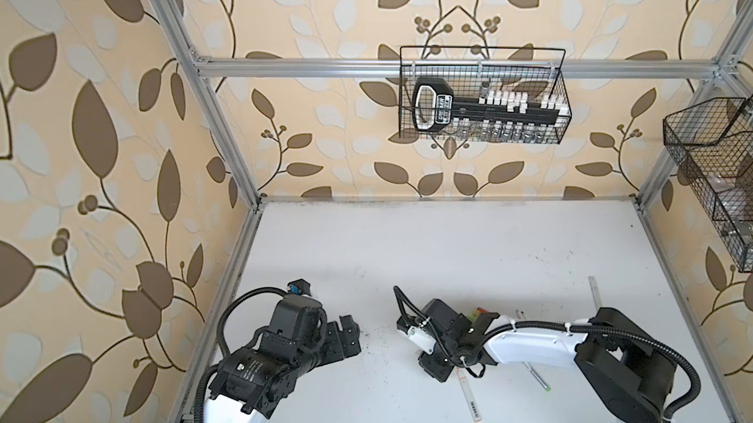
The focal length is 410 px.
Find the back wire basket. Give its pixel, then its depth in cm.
(516, 95), 83.1 cm
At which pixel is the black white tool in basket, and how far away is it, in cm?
(435, 108), 86.5 cm
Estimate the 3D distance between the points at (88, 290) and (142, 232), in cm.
16.8
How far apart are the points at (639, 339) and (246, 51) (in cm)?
98.1
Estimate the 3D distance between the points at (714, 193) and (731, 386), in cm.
48.6
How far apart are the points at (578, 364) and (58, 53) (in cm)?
87.6
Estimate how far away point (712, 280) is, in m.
0.99
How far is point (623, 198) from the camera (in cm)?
125.0
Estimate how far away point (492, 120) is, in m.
0.88
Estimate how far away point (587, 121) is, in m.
1.06
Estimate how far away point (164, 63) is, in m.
0.89
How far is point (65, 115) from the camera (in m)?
0.65
